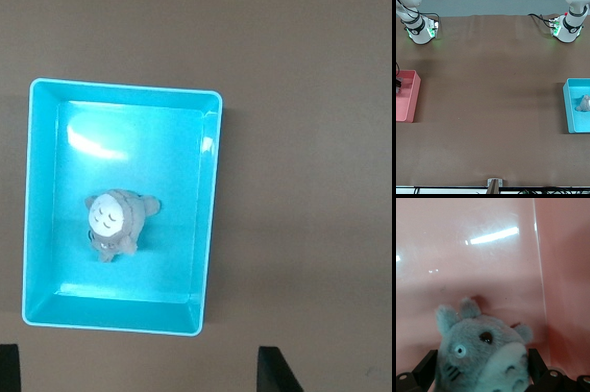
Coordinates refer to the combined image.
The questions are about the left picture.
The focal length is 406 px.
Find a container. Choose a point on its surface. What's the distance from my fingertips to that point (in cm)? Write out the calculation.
Where the fingertips would meet: at (138, 369), depth ≈ 16.4 cm
Container: at (28, 203), depth ≈ 52.5 cm
Ahead = object depth - fingertip depth = 52.5 - 16.4 = 36.1 cm
Right of the fingertips ≈ -16.6 cm
Down from the fingertips ≈ -8.0 cm
Total distance = √(ahead² + right² + down²) = √(36.1² + (-16.6)² + (-8.0)²) = 40.5 cm
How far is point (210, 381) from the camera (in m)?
0.662
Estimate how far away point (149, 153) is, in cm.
61.4
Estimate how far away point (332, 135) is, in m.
0.615
